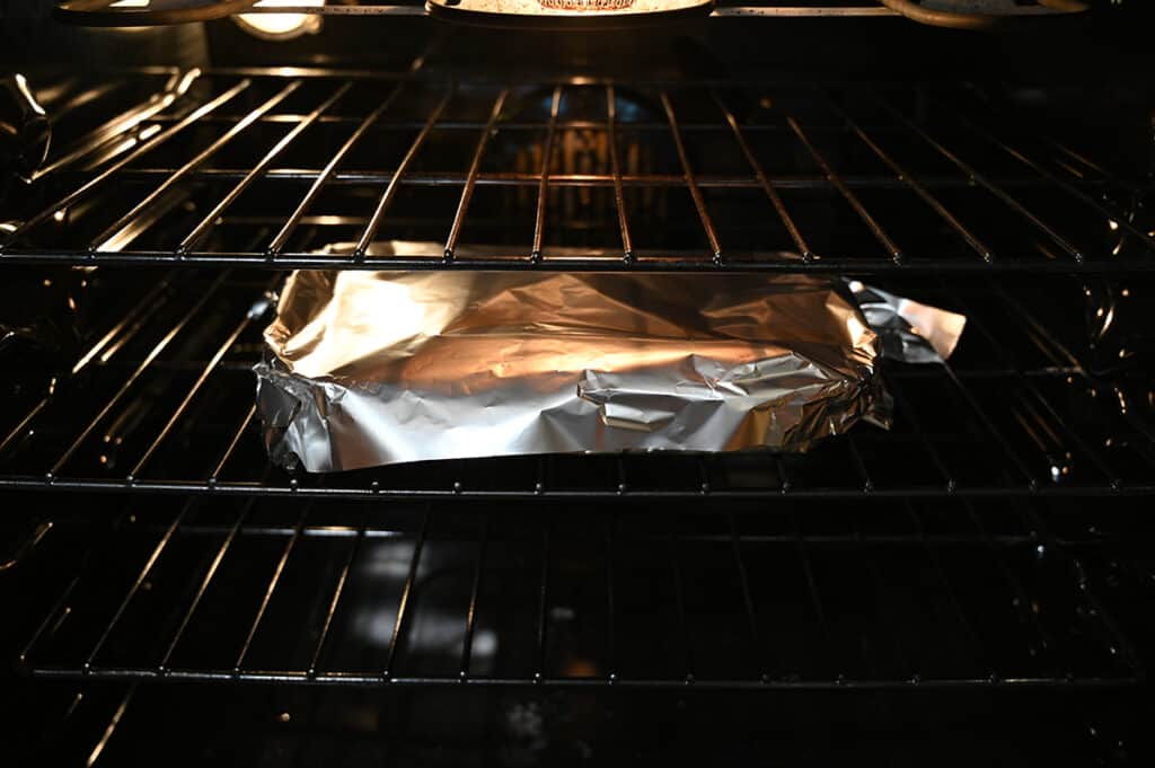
Q: For my lab report, what is the width of the metal rack bar seen at 193,165, in centimeters?
A: 0.6
Q: In the real world, how long is the aluminum foil seen at 574,364, in centimeters?
A: 40.7
Q: How far is the aluminum foil seen at 574,364 from the metal rack bar seen at 193,165, in centimeters?
A: 25.7
